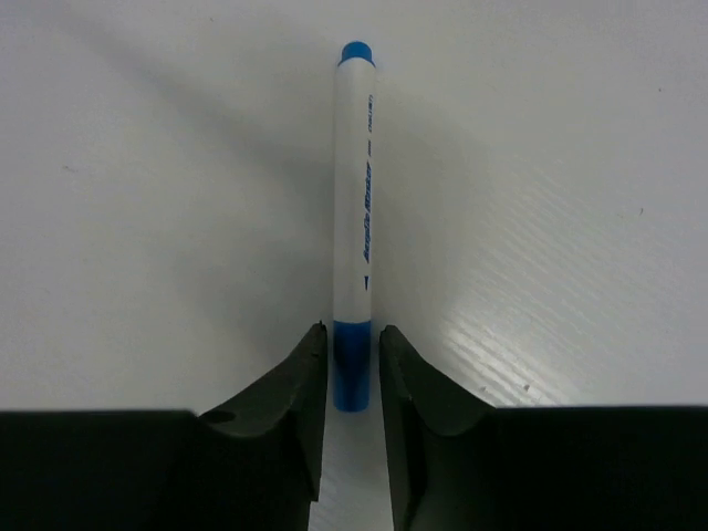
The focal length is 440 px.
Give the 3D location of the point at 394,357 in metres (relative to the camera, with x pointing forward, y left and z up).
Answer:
(0.111, -0.008, -0.022)

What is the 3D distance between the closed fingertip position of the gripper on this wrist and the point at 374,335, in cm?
0.8

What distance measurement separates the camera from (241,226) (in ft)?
0.505

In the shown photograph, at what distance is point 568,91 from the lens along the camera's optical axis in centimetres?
14.6

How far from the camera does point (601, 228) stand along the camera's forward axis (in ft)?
0.479

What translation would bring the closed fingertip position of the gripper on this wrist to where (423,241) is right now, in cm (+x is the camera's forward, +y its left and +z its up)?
(0.1, -2.4, 3.2)

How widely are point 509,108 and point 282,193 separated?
8.3 cm

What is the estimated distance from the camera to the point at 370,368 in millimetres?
150

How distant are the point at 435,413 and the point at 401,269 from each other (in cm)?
7.9

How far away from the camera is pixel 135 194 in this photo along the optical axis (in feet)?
0.513

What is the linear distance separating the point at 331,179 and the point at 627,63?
10.7 centimetres

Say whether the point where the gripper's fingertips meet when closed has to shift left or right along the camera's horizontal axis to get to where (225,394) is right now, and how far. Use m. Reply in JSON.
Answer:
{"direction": "left", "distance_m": 0.046}

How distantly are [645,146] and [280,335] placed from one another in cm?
14.0

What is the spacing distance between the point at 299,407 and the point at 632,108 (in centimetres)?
14.5

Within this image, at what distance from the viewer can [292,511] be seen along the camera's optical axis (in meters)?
0.070

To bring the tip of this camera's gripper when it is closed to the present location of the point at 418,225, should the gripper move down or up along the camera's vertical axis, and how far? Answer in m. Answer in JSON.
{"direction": "up", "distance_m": 0.037}

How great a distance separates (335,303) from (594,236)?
90 millimetres

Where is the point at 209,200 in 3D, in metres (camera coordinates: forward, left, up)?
(0.155, 0.054, 0.025)

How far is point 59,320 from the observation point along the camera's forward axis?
159 millimetres

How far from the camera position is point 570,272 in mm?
147

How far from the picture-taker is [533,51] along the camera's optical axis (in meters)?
0.146

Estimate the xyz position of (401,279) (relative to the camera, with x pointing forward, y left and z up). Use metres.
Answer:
(0.150, -0.013, -0.003)
